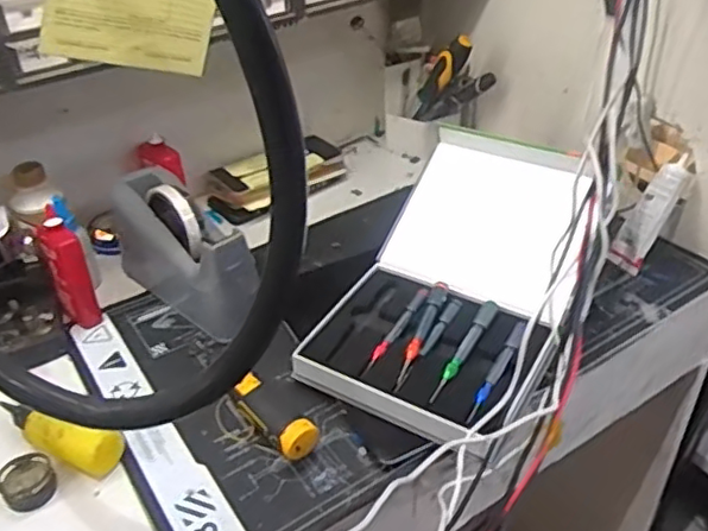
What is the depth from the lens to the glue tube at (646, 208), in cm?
72.3
